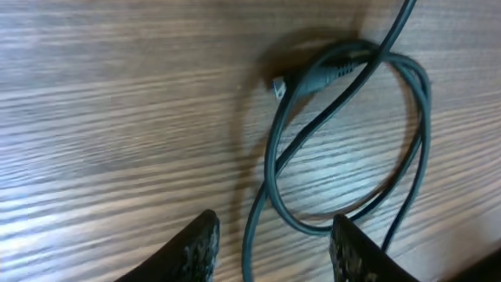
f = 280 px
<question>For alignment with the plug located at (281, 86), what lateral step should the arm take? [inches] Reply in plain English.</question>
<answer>For the plug located at (281, 86): 0.1 in to the right.</answer>
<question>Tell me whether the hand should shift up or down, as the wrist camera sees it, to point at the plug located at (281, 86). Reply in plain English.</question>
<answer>Up, toward the plug located at (281, 86).</answer>
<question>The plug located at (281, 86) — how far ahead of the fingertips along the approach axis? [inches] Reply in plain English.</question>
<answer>Approximately 2.6 in.</answer>
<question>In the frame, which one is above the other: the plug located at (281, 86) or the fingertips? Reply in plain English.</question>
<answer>The plug located at (281, 86) appears above the fingertips in the frame.</answer>
